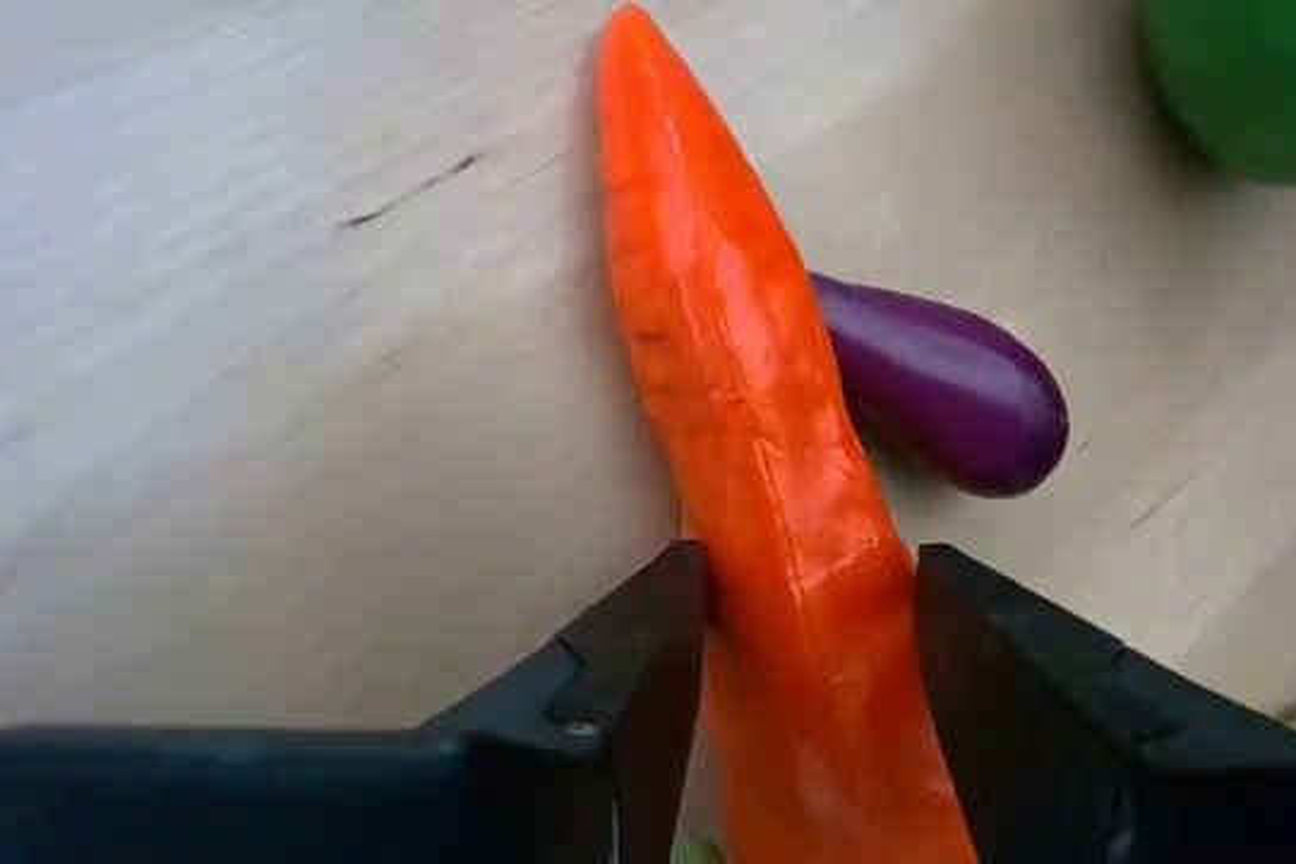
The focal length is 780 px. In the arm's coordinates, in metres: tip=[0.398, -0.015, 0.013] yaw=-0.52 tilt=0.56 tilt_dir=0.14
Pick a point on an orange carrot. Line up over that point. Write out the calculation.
Orange carrot: at (757, 411)
Where the gripper would land: (787, 574)
Gap right in the picture ~ -0.005 m
Gap up in the picture ~ 0.023 m
Picture right, in the arm's axes = (cos(yaw), sin(yaw)) = (cos(-0.52), sin(-0.52)) = (0.868, -0.497)
Picture up, in the arm's axes = (-sin(yaw), cos(yaw)) = (0.497, 0.868)
Move = gap right * picture right + gap up * picture up = -0.005 * (0.868, -0.497) + 0.023 * (0.497, 0.868) = (0.007, 0.022) m
New position = tip + move = (0.398, -0.015) + (0.007, 0.022) = (0.405, 0.007) m
Length of the move = sqrt(0.007**2 + 0.022**2) = 0.023 m
Lined up already (within 0.02 m)? 0.023 >= 0.02, so no
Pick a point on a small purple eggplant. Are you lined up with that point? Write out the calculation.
Small purple eggplant: at (949, 382)
Where the gripper would land: (787, 574)
Gap right in the picture ~ 0.035 m
Gap up in the picture ~ 0.028 m
Picture right, in the arm's axes = (cos(yaw), sin(yaw)) = (cos(-0.52), sin(-0.52)) = (0.868, -0.497)
Picture up, in the arm's axes = (-sin(yaw), cos(yaw)) = (0.497, 0.868)
Move = gap right * picture right + gap up * picture up = 0.035 * (0.868, -0.497) + 0.028 * (0.497, 0.868) = (0.044, 0.007) m
New position = tip + move = (0.398, -0.015) + (0.044, 0.007) = (0.442, -0.008) m
Length of the move = sqrt(0.044**2 + 0.007**2) = 0.045 m
Lined up (within 0.02 m)? 0.045 >= 0.02, so no
